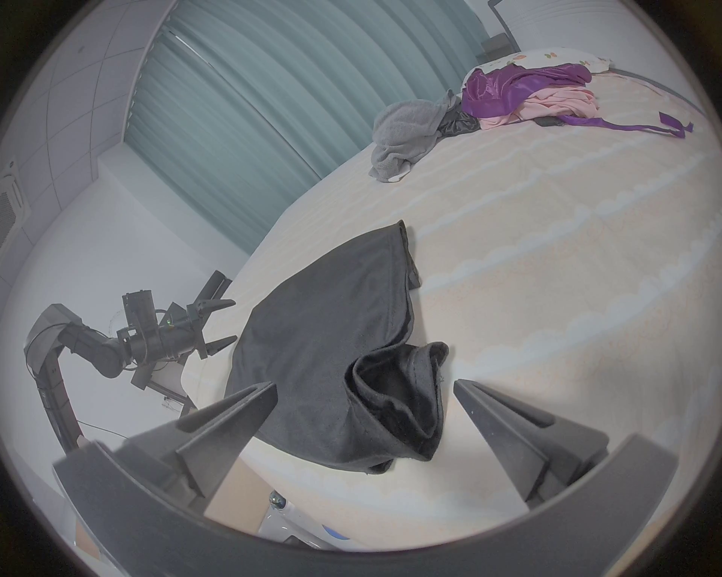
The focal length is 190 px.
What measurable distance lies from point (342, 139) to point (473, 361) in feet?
5.503

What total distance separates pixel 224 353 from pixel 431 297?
0.479 meters

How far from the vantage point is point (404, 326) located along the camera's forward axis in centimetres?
13.9

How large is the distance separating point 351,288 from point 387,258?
0.049 m

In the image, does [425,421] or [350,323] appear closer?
[425,421]

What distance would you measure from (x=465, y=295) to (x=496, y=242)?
0.055 meters

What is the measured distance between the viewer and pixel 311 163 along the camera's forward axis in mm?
1448

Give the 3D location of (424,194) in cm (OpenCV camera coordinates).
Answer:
(9.1, -13.5, 25.3)

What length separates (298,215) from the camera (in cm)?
82.8

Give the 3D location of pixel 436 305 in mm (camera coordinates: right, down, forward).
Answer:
(59, 13, 144)

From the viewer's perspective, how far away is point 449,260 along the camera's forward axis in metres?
0.161

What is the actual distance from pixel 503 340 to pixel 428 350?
1.80 inches

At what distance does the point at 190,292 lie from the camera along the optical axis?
81.60 inches

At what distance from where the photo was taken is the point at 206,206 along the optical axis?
187.9cm

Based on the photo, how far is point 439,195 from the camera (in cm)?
22.8

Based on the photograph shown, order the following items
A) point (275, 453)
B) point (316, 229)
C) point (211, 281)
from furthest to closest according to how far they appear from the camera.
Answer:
1. point (211, 281)
2. point (316, 229)
3. point (275, 453)

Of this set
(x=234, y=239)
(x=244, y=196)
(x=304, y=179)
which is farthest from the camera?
(x=234, y=239)

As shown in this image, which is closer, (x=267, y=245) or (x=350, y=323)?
(x=350, y=323)

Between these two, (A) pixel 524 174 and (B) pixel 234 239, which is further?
(B) pixel 234 239

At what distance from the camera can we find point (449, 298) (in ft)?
0.459

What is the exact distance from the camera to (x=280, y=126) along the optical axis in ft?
3.948

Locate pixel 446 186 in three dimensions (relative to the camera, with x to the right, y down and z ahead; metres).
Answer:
(0.116, -0.138, 0.231)

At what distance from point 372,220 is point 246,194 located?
205.2 cm
